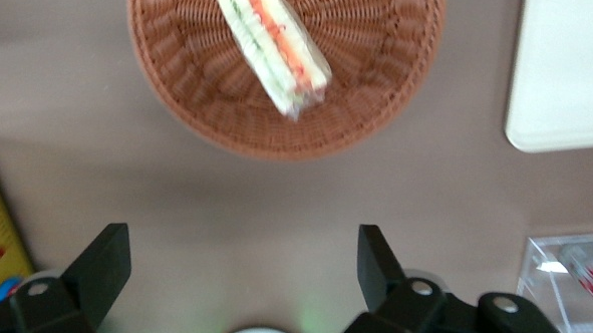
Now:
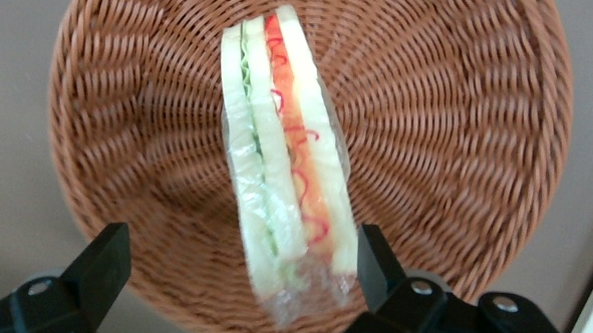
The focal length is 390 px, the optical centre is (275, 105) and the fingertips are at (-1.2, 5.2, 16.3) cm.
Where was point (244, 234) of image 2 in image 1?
[265, 88]
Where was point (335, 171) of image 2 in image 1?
[299, 40]
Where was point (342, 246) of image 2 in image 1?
[313, 75]
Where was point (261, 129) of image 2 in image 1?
[256, 36]
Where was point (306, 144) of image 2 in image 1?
[280, 33]
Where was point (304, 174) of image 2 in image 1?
[284, 49]
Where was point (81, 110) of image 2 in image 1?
[154, 45]
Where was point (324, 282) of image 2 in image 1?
[311, 95]
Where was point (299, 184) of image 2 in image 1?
[283, 55]
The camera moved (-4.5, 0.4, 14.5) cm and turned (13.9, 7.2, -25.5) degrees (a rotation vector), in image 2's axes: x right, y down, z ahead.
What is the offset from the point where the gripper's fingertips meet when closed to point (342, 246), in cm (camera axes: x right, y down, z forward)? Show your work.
Same point in image 1: (313, 75)
Lens distortion: small
Without the rotation = (313, 75) rotated by (-13.9, -7.2, 25.5) degrees = (254, 176)
Shift in x = 254 − 342 = -88 px
Pixels from centre = 254 − 275 = -21 px
Depth = (focal length × move right − pixels from centre × move ahead) ÷ shift = (390 × (-4.5) − (-21) × 14.5) ÷ (-88) = (-1755 − (-304.5)) ÷ (-88) = -1450.5 ÷ (-88) = 16.5 cm
Right of the camera = (x − centre x) × depth ÷ focal length = (342 − 275) × 16.5 ÷ 390 = 2.8 cm
Down from the camera = (y − centre y) × depth ÷ focal length = (246 − 105) × 16.5 ÷ 390 = 6.0 cm
Offset = (right, down, depth) − fingertips = (2.8, 6.0, 16.5) − (-1.2, 5.2, 16.3) = (4.0, 0.8, 0.2) cm
Between the fingers? maybe
